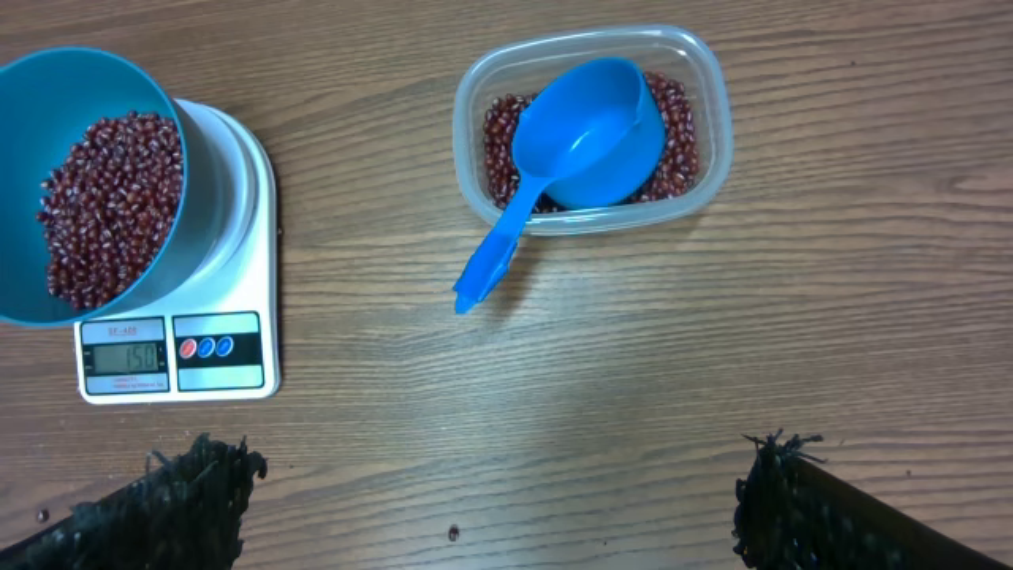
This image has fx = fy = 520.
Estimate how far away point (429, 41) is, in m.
0.394
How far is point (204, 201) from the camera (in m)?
0.314
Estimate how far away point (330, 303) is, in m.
0.380
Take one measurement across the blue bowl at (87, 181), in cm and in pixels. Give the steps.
Actual size ≈ 15.6 cm
Edges: (110, 54), (110, 314)
Apparent size = 314 − 54 = 260 px
